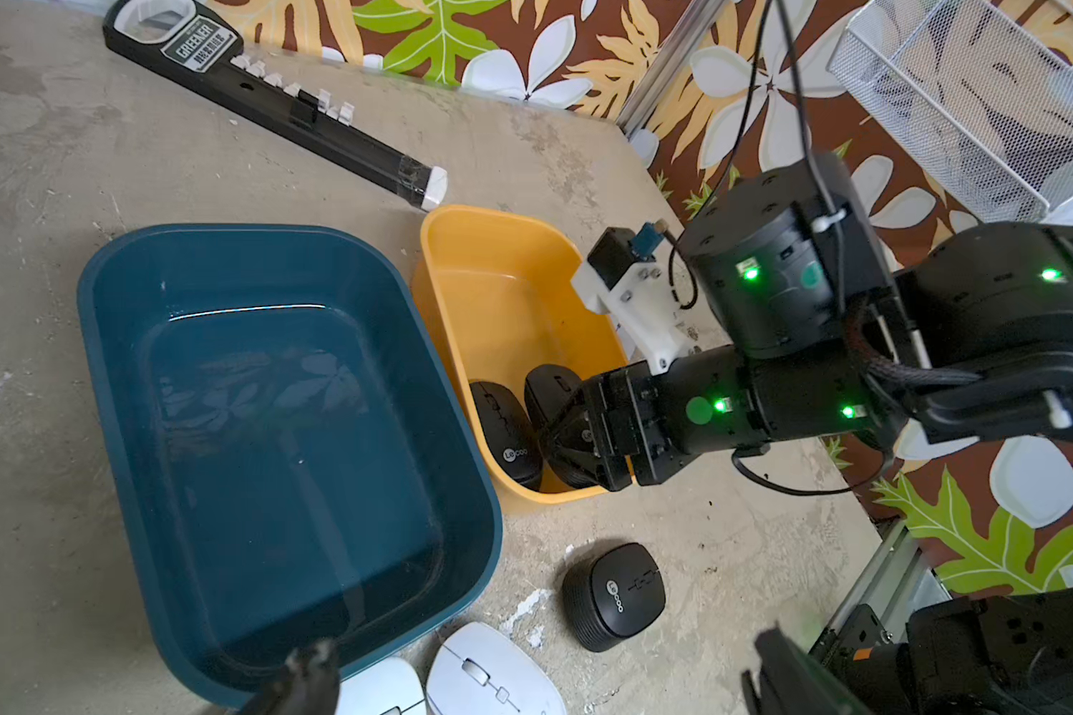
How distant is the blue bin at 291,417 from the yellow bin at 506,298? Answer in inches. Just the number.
8.7
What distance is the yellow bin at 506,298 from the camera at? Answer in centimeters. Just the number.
46.6
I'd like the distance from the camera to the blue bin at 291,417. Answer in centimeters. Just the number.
31.2
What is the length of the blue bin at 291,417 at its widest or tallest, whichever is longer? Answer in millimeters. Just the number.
246
